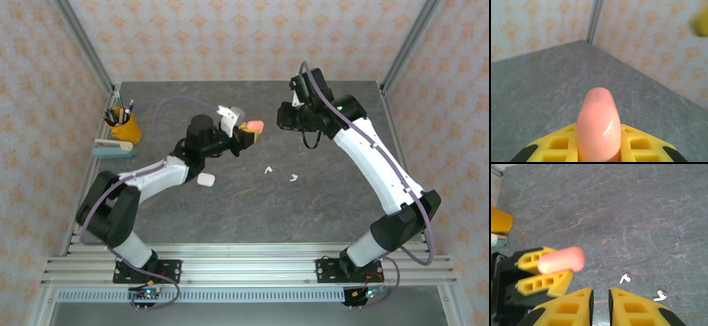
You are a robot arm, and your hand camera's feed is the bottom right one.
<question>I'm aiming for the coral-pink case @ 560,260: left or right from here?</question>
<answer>left</answer>
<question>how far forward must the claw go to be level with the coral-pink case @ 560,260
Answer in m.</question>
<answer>0.07</answer>
